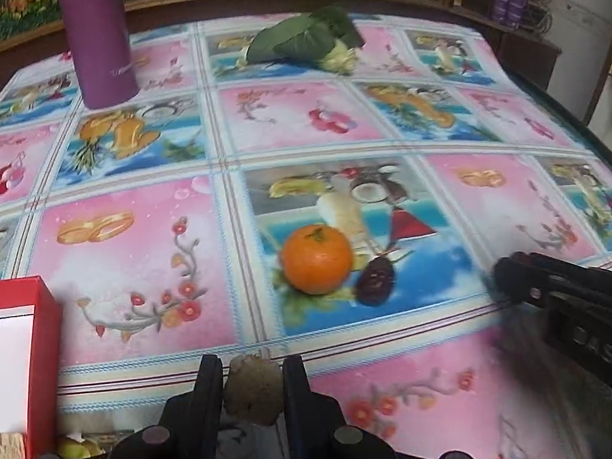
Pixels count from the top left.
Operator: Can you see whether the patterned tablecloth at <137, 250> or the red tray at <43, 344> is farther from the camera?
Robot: patterned tablecloth
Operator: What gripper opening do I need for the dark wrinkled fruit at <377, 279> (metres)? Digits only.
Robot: 0.019
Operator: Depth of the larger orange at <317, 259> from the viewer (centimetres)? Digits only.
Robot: 16.5
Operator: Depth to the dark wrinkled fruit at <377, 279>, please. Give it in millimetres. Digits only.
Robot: 171
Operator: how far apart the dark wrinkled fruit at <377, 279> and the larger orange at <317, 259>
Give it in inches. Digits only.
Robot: 1.3
